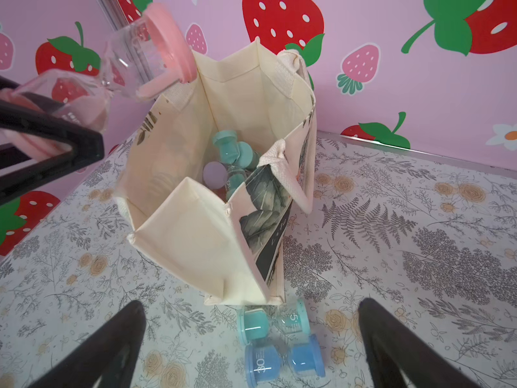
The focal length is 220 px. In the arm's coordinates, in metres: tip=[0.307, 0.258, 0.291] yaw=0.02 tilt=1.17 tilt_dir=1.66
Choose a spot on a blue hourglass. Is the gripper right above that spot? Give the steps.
Blue hourglass: at (282, 361)
Going straight down, the gripper lands at: (283, 363)
Error right in the picture ≈ -0.001 m
Error up in the picture ≈ 0.002 m
Picture right, in the arm's axes = (cos(yaw), sin(yaw)) = (cos(0.02), sin(0.02)) = (1.000, 0.020)
Picture up, in the arm's axes = (-sin(yaw), cos(yaw)) = (-0.020, 1.000)
Move = error right × picture right + error up × picture up = -0.001 × (1.000, 0.020) + 0.002 × (-0.020, 1.000) = (-0.001, 0.002) m
Target = tip + move = (0.307, 0.258) + (-0.001, 0.002) = (0.306, 0.260) m
Distance to move = √((-0.001)² + 0.002²) = 0.002 m
Lined up (within 0.02 m)? 0.002 < 0.02, so yes
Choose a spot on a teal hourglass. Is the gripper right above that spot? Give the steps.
Teal hourglass: at (270, 324)
Going straight down, the gripper lands at: (283, 363)
Error right in the picture ≈ -0.015 m
Error up in the picture ≈ 0.045 m
Picture right, in the arm's axes = (cos(yaw), sin(yaw)) = (cos(0.02), sin(0.02)) = (1.000, 0.020)
Picture up, in the arm's axes = (-sin(yaw), cos(yaw)) = (-0.020, 1.000)
Move = error right × picture right + error up × picture up = -0.015 × (1.000, 0.020) + 0.045 × (-0.020, 1.000) = (-0.016, 0.045) m
Target = tip + move = (0.307, 0.258) + (-0.016, 0.045) = (0.291, 0.303) m
Distance to move = √((-0.016)² + 0.045²) = 0.048 m
Lined up (within 0.02 m)? 0.048 ≥ 0.02, so no
